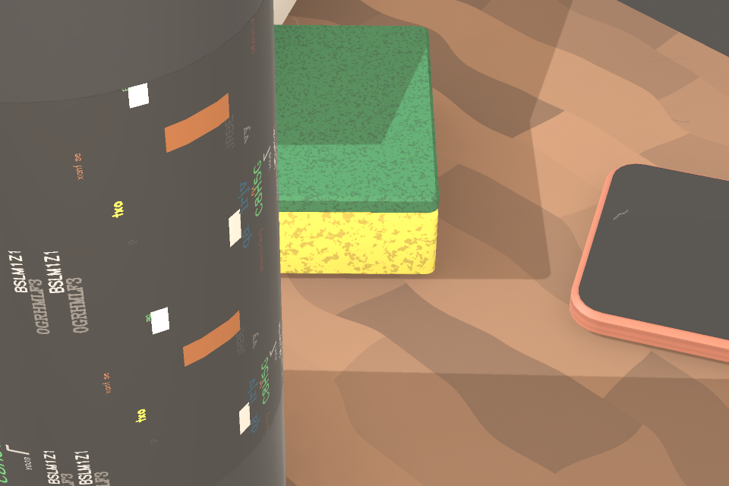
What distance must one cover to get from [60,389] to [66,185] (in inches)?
2.12

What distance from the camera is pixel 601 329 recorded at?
1.502ft

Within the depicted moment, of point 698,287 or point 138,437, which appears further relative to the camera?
point 698,287

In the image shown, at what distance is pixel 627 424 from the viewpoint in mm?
435

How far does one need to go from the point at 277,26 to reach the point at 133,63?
0.805ft

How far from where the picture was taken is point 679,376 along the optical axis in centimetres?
44.9

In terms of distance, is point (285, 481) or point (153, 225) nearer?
point (153, 225)

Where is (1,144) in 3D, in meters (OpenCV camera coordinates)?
(-0.065, -0.018, 0.287)

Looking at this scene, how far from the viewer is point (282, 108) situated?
49.0 centimetres

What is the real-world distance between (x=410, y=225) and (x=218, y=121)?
0.546 feet

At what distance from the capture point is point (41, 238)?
0.988 feet

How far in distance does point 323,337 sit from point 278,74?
0.093 metres

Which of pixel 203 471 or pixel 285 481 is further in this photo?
pixel 285 481

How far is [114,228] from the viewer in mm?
303

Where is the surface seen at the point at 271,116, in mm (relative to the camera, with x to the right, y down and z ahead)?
(-19, -26, 329)

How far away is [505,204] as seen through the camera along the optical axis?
505 millimetres

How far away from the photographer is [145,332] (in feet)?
1.061

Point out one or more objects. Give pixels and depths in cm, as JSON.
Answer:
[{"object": "sponge", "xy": [355, 149], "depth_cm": 47.5}]
